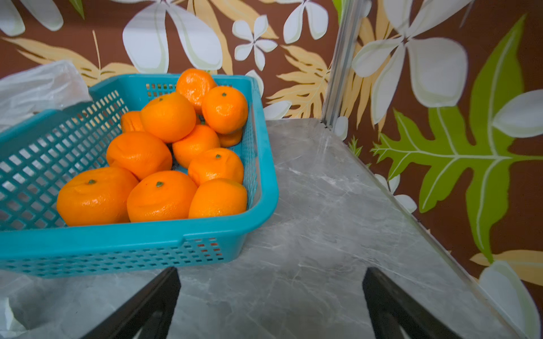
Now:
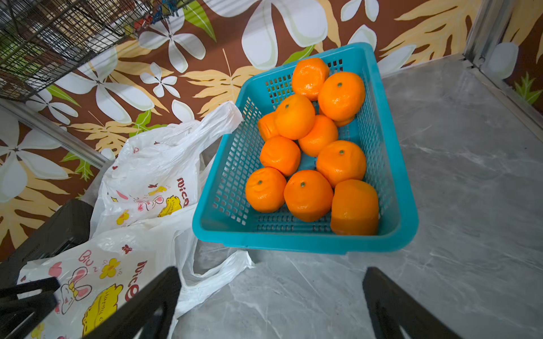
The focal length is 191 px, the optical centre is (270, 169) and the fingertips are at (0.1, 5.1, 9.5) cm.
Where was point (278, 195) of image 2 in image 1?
[118, 203]
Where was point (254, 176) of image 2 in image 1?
[85, 175]
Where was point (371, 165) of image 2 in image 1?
[247, 174]
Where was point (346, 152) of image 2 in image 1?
[222, 157]
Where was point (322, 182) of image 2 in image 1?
[187, 183]
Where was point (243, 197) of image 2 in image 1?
[53, 207]
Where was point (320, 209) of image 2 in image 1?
[178, 216]
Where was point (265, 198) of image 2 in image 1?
[92, 205]
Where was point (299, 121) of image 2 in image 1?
[172, 118]
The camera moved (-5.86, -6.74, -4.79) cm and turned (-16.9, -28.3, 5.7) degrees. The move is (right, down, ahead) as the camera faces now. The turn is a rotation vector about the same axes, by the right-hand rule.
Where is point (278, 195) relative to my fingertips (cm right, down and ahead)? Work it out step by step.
In image 1: (118, 203)
Lens distortion: small
Corrected for the turn = (118, 203) rotated by (16.9, 28.3, -5.7) degrees = (237, 152)
Disparity in y = 152 − 195 = -43 px
Pixels from centre = 152 − 169 = -17 px
Depth = (focal length × move down − pixels from centre × move ahead) ÷ disparity = (191 × (-6.74) − (-17) × (-4.79)) ÷ (-43) = (-1287.34 − 81.43) ÷ (-43) = -1368.77 ÷ (-43) = 31.8 cm
Right of the camera = (x − centre x) × depth ÷ focal length = (278 − 270) × 31.8 ÷ 191 = 1.3 cm
Down from the camera = (y − centre y) × depth ÷ focal length = (195 − 169) × 31.8 ÷ 191 = 4.3 cm
From the fingertips = (right, down, depth) − fingertips = (1.3, 4.3, 31.8) − (0.1, 5.1, 9.5) = (1.2, -0.8, 22.3) cm
Between the fingers? no
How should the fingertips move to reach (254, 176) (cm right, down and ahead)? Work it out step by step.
In image 1: (85, 175)
Lens distortion: small
Corrected for the turn = (85, 175) rotated by (16.9, 28.3, -5.7) degrees = (213, 133)
Disparity in y = 133 − 176 = -43 px
Pixels from centre = 133 − 169 = -36 px
Depth = (focal length × move down − pixels from centre × move ahead) ÷ disparity = (191 × (-6.74) − (-36) × (-4.79)) ÷ (-43) = (-1287.34 − 172.44) ÷ (-43) = -1459.78 ÷ (-43) = 33.9 cm
Right of the camera = (x − centre x) × depth ÷ focal length = (254 − 270) × 33.9 ÷ 191 = -2.8 cm
Down from the camera = (y − centre y) × depth ÷ focal length = (176 − 169) × 33.9 ÷ 191 = 1.2 cm
From the fingertips = (right, down, depth) − fingertips = (-2.8, 1.2, 33.9) − (0.1, 5.1, 9.5) = (-2.9, -3.9, 24.4) cm
Between the fingers? no
